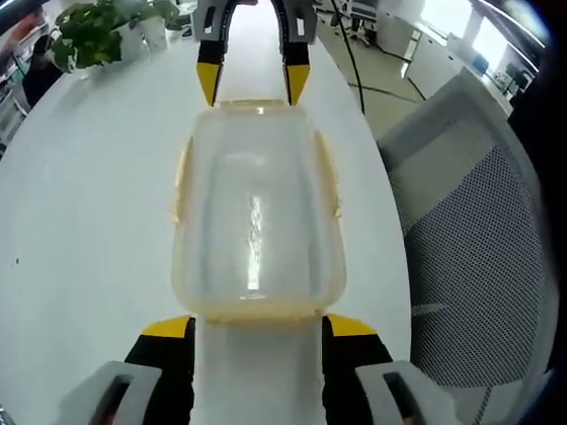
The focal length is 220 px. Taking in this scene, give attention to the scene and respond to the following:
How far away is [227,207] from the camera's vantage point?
0.699 ft

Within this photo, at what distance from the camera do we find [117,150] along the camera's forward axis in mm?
236

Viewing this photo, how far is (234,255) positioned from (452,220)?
24.9cm

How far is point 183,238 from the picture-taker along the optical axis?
19.5 cm

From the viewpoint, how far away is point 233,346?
0.159 metres

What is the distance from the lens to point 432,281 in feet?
0.675

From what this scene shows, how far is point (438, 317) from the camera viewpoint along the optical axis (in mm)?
182

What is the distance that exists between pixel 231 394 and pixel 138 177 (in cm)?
26.2

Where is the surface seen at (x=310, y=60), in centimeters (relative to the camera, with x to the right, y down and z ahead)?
(6.4, -32.7, 37.4)

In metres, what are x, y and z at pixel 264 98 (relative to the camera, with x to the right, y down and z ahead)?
(-0.026, -0.174, 0.295)

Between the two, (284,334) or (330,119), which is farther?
(330,119)

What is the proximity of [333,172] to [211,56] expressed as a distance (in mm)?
181

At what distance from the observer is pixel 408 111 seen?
67.10 inches

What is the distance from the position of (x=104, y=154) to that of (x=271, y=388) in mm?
371

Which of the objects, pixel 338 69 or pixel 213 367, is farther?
pixel 338 69

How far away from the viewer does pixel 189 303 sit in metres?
0.170

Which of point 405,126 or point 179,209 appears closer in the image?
point 179,209

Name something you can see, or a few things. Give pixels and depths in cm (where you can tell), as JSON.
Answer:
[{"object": "white table", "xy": [72, 226]}, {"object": "grey mesh office chair", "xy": [477, 236]}, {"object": "end latch", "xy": [254, 312], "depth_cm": 17.4}, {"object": "potted plant", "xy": [102, 28]}, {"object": "clear plastic container", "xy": [254, 210]}]
